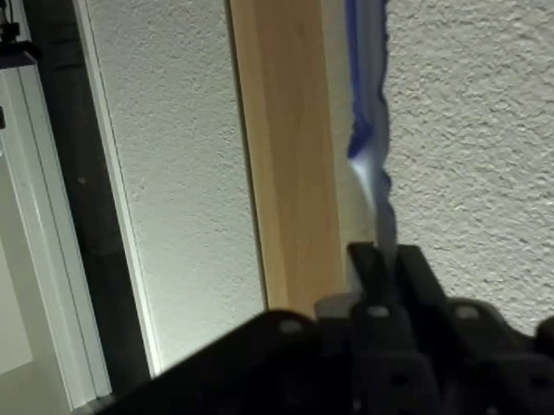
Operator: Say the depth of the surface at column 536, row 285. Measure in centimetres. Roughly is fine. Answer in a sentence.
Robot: The surface at column 536, row 285 appears at a camera distance of 38 centimetres.
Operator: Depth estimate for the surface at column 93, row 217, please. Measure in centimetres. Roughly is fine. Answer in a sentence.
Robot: From where the picture was taken, the surface at column 93, row 217 is about 186 centimetres away.
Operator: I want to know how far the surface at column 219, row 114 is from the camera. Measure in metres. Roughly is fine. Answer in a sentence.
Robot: The range from the camera to the surface at column 219, row 114 is 0.66 metres.
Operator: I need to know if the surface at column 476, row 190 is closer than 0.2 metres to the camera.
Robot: No
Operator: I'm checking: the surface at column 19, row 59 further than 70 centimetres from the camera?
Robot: Yes
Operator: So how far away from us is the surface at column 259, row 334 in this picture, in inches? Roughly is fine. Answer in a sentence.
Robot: The estimated depth of the surface at column 259, row 334 from the camera is 5 inches.
